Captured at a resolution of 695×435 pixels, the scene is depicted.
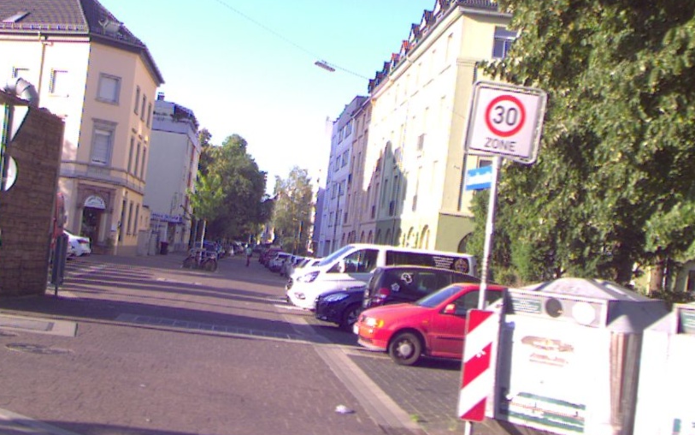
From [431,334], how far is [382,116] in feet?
164

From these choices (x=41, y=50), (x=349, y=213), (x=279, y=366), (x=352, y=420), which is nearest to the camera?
(x=352, y=420)

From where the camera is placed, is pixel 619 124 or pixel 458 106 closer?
pixel 619 124

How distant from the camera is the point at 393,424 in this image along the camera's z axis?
8.91 metres

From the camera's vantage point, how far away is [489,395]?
795 centimetres

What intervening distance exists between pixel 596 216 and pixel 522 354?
6.36 metres

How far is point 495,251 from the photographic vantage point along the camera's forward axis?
25.2m

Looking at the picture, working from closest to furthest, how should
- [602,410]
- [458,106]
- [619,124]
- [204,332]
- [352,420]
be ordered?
[602,410], [352,420], [619,124], [204,332], [458,106]

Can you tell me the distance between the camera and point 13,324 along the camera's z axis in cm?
1224

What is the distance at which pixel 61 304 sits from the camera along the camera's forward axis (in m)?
16.4

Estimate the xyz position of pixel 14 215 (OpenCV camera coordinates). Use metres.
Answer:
(-6.14, -0.04, 15.20)

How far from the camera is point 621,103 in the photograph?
12.2m

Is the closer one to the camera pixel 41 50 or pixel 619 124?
pixel 619 124

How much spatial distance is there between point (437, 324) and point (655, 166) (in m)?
4.44

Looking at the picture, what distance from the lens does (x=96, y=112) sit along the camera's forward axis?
4626 centimetres

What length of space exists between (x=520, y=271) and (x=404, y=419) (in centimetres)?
1182

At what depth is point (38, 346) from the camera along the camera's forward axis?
10.2 m

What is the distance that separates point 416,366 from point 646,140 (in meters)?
4.87

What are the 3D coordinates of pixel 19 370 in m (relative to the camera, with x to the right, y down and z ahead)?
(-3.41, 1.52, 8.48)

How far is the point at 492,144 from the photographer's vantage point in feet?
26.5

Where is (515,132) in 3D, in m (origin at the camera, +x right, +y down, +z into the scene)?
(1.56, -0.76, 8.06)

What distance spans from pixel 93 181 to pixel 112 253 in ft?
13.2
